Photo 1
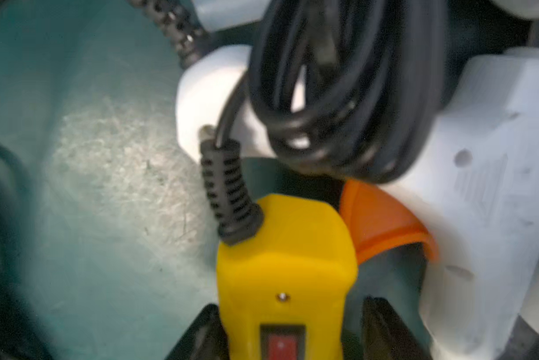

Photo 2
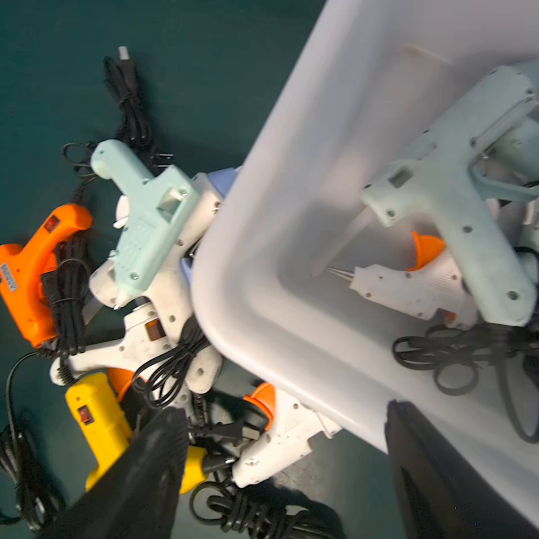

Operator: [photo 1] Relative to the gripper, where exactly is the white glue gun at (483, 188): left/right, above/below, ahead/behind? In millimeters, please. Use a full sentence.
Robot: In gripper coordinates, the offset from the fingertips to the white glue gun at (483, 188) is 47 mm right, 46 mm up and 5 mm forward.
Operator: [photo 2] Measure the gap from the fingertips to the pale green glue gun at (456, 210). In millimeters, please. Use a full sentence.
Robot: The gap from the gripper tips to the pale green glue gun at (456, 210) is around 197 mm.
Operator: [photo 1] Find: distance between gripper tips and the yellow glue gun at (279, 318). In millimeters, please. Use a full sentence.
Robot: The gap between the jaw tips and the yellow glue gun at (279, 318) is about 30 mm.
